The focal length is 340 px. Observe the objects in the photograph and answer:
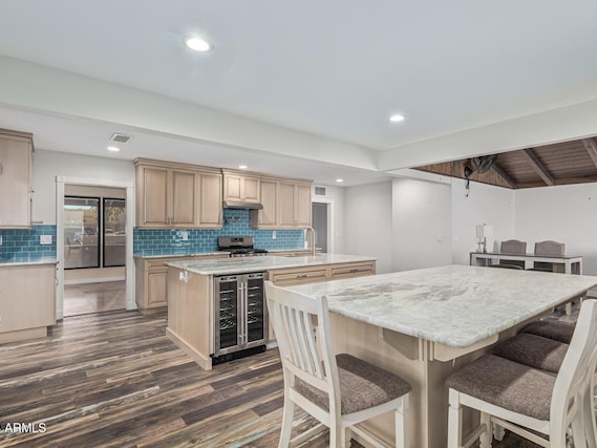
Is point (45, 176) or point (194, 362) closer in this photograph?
point (194, 362)

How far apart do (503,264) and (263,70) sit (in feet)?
19.6

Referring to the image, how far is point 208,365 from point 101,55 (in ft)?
8.18

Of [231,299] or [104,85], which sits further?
[231,299]

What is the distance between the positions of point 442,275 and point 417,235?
3.71m

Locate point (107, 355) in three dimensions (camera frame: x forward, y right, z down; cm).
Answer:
(337, -187, 128)

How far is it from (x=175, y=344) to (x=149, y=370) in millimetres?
663

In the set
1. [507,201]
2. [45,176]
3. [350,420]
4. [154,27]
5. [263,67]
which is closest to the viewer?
[350,420]

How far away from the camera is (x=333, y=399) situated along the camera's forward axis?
4.32 ft

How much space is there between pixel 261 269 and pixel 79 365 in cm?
184

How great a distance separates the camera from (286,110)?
305 cm

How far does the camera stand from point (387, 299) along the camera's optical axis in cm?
188

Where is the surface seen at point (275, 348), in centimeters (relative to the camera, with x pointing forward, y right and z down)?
(354, -24, 130)

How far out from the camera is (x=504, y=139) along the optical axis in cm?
331

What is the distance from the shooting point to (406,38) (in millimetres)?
1889

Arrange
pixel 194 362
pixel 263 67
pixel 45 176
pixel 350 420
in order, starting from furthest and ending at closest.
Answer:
pixel 45 176 → pixel 194 362 → pixel 263 67 → pixel 350 420

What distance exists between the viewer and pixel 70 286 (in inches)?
288

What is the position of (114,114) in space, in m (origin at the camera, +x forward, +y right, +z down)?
(2.55, -1.36, -0.81)

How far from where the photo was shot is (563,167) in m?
6.36

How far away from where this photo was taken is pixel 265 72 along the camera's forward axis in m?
2.35

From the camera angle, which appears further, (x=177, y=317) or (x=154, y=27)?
(x=177, y=317)

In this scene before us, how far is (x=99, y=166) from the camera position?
5.01 metres

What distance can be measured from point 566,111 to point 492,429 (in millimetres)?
2651
